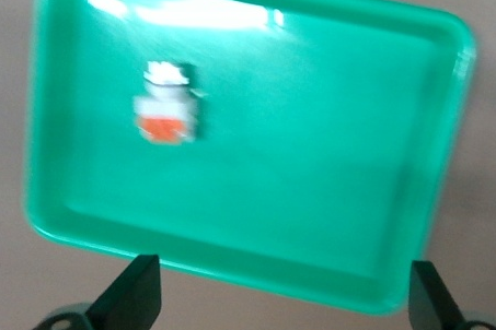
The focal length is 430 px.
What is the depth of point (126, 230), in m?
0.380
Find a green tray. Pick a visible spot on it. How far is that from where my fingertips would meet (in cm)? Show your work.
Where the fingertips would meet: pixel (285, 283), depth ~ 16.4 cm
Green tray: pixel (270, 157), depth ~ 36.0 cm
Forward = object depth - fingertip depth = 36.0 - 16.4 = 19.6 cm
Right of the fingertips ~ -2.5 cm
Down from the fingertips ~ -3.3 cm
Total distance = sqrt(forward**2 + right**2 + down**2) = sqrt(19.6**2 + (-2.5)**2 + (-3.3)**2) = 20.0 cm
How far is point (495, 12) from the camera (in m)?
0.323
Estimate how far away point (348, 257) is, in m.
0.373
